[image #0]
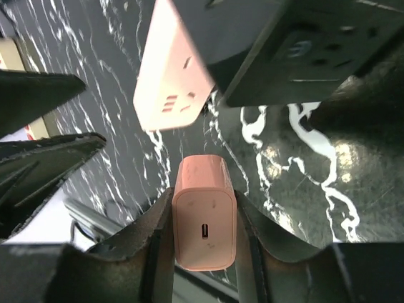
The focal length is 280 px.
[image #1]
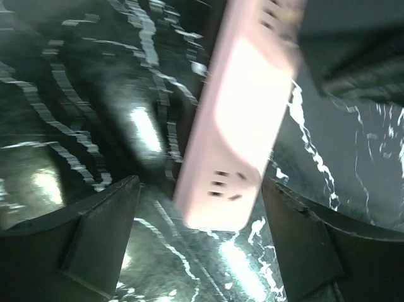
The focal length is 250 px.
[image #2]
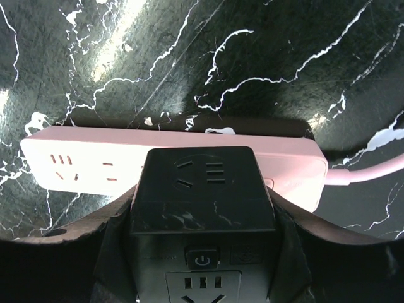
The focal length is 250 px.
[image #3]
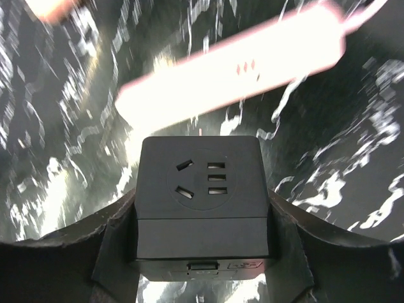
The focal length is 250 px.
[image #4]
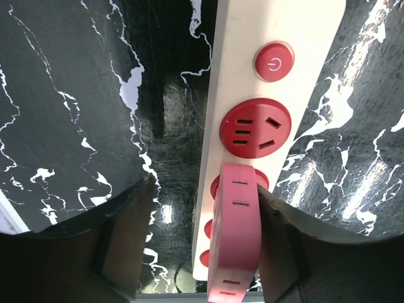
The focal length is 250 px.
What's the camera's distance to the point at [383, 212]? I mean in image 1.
26.8 cm
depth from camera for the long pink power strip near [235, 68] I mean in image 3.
21.7 cm
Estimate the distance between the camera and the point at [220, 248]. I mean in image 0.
12.3 cm
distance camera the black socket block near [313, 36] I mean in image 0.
8.1 cm
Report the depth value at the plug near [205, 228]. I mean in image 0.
12.1 cm
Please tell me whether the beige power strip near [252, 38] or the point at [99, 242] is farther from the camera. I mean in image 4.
the beige power strip near [252, 38]
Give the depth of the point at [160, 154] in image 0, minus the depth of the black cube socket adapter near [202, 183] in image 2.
18.4 cm
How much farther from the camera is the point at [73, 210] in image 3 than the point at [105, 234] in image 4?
28.0 cm
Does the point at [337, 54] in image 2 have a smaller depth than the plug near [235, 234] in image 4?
no
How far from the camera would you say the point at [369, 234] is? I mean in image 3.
26.1 cm
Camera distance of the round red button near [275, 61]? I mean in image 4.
9.9 cm
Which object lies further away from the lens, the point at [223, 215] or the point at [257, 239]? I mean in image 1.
the point at [257, 239]
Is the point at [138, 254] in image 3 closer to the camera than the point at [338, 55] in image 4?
yes
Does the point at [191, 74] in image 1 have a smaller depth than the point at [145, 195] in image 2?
no
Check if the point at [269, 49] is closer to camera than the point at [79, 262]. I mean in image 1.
no
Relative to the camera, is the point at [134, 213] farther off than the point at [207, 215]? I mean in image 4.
no
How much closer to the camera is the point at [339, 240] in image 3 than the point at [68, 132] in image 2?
10.9 cm
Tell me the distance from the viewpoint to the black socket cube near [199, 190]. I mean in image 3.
10.7 cm
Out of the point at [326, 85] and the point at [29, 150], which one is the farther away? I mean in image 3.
the point at [29, 150]
